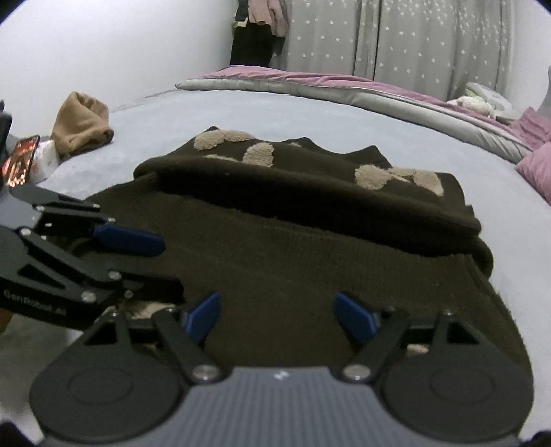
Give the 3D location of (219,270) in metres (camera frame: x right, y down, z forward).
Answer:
(-0.045, 0.025, 0.178)

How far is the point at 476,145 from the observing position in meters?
0.681

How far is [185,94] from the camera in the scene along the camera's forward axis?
3.506ft

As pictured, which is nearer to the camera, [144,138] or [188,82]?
[144,138]

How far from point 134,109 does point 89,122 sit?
51.8 centimetres

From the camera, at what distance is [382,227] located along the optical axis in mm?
194

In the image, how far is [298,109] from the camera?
716 mm

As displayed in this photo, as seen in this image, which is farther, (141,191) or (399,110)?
(399,110)

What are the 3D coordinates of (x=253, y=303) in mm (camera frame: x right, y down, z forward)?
(-18, 43, 158)

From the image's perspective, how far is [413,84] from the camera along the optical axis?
171.4cm

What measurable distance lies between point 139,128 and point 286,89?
2.282 feet

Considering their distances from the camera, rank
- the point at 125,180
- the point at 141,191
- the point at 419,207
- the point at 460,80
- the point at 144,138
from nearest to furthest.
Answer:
the point at 419,207 < the point at 141,191 < the point at 125,180 < the point at 144,138 < the point at 460,80

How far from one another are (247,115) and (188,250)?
21.45 inches

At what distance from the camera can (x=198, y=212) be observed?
8.76 inches

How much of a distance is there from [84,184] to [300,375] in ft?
1.326

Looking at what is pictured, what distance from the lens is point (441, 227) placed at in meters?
0.179

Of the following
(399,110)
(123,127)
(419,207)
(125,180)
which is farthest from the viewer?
(399,110)

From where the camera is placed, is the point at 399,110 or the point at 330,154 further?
the point at 399,110

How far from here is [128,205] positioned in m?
0.222

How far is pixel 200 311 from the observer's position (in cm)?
10.3

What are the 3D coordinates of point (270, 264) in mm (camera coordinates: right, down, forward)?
(-8, 21, 185)

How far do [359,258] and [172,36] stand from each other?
92.54 inches

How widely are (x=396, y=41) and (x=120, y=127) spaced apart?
223.0 cm
